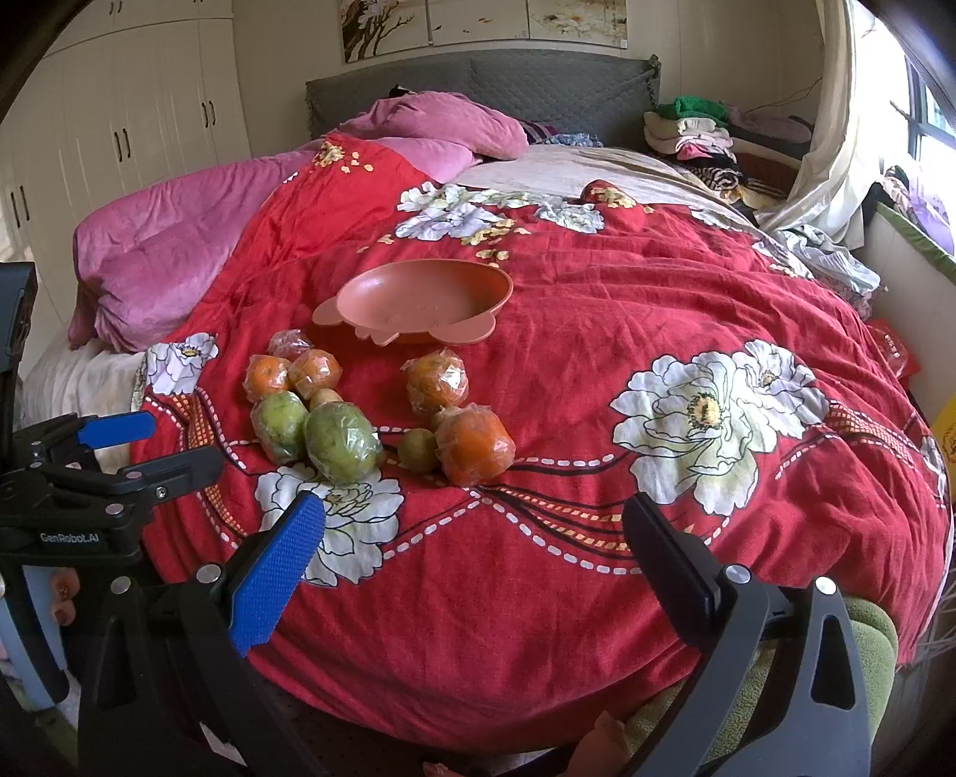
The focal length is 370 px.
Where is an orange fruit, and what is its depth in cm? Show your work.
Pixel: (475, 444)
Edges: (452, 415), (492, 480)
Span in the image = √((492 − 452)² + (480 − 415)²) = 76 px
Actual span ≈ 4.0 cm
Depth = focal length × actual span ÷ span in the image = 370 × 4.0 ÷ 76 = 19.5 cm
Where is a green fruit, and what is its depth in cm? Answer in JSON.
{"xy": [342, 441], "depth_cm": 20.0}
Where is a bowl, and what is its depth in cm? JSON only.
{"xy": [419, 299], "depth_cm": 33.5}
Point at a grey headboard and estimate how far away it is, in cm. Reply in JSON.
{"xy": [478, 84], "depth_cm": 152.1}
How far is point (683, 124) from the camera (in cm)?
114.3
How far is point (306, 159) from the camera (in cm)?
50.4
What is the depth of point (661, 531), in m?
0.082
